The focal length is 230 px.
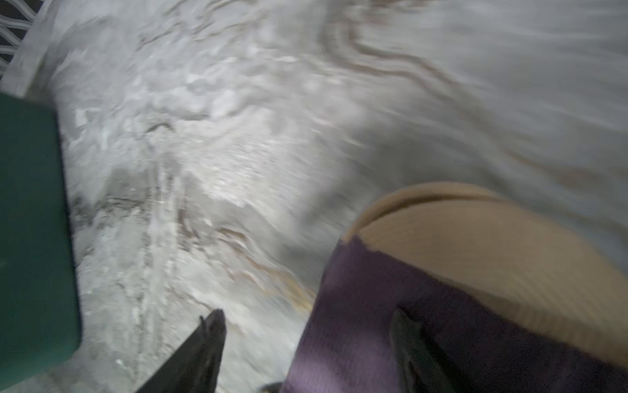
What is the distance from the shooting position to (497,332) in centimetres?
8.2

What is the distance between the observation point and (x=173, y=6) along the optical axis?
0.587 ft

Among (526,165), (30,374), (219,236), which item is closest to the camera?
(526,165)

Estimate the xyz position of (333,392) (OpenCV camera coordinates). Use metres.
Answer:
(0.008, 0.081, 0.106)

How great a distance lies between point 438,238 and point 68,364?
1.283ft

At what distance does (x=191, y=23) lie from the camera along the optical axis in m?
0.17

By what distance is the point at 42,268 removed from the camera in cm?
22.6

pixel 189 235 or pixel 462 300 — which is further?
pixel 189 235

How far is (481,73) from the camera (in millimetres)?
87

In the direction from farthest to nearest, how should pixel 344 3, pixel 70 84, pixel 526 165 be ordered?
pixel 70 84 → pixel 344 3 → pixel 526 165

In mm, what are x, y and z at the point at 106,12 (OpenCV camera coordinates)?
(-215, -178, 233)

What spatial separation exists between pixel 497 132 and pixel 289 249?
0.330 ft

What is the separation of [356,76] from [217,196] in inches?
4.20

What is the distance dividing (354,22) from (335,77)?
0.02 m

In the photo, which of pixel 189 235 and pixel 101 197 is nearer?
pixel 189 235

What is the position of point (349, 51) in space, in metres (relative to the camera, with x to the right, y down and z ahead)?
(0.017, -0.065, 0.111)

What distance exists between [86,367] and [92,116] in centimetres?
24.1

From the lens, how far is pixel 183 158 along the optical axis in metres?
0.17

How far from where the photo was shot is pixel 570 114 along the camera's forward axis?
7.7 cm

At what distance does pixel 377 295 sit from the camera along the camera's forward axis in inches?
3.88

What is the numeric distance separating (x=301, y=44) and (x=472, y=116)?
8.9cm

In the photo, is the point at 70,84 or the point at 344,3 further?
the point at 70,84

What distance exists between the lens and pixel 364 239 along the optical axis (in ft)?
0.33
